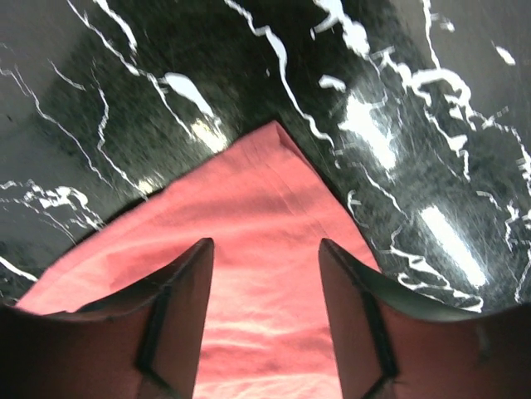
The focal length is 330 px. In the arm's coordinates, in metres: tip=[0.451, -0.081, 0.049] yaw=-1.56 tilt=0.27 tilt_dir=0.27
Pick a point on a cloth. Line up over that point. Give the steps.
Cloth: pixel (257, 199)
Where the gripper would land: (270, 198)
Error right in the image ≈ -0.007 m
Error up in the image ≈ 0.000 m
Image right, in the arm's axes = (cos(yaw), sin(yaw)) = (cos(-1.56), sin(-1.56)) = (0.011, -1.000)
Image up, in the arm's axes = (-sin(yaw), cos(yaw)) = (1.000, 0.011)
Move = error right × image right + error up × image up = -0.007 × (0.011, -1.000) + 0.000 × (1.000, 0.011) = (0.000, 0.007) m
Target = tip + move = (0.451, -0.081) + (0.000, 0.007) = (0.451, -0.074) m
Length of the move = √(0.000² + 0.007²) = 0.007 m
Already lined up (within 0.02 m)? 0.007 < 0.02, so yes
